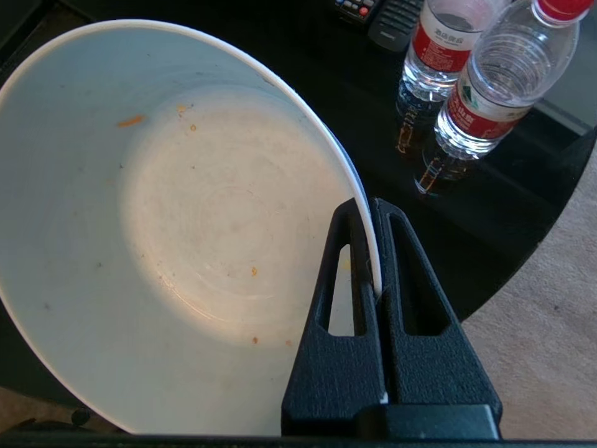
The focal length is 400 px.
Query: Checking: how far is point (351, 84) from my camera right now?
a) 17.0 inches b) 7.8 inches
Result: a
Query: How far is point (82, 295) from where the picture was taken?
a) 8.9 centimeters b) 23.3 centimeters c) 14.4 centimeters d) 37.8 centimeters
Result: c
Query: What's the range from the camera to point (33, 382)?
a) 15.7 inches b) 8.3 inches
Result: a
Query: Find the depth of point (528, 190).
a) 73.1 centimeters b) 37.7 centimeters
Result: b
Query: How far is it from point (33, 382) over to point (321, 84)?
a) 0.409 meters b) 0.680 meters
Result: a
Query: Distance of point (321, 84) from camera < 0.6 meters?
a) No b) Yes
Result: b
